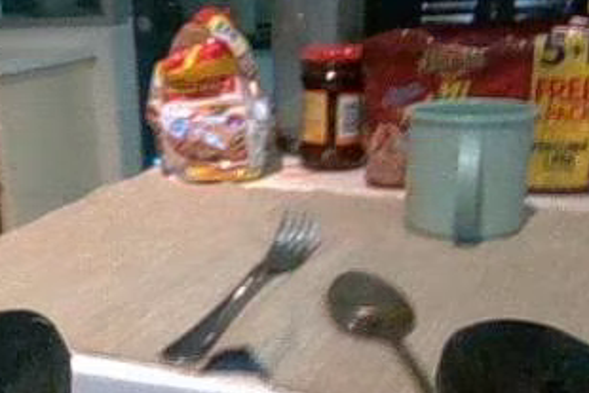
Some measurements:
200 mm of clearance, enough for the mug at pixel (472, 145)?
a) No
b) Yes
b) Yes
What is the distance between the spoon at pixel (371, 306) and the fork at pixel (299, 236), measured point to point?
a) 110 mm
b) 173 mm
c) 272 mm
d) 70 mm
a) 110 mm
